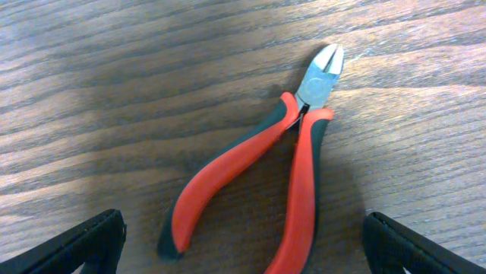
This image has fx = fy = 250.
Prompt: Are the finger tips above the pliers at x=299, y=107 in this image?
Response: No.

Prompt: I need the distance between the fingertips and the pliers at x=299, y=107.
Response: About 0.052 m.

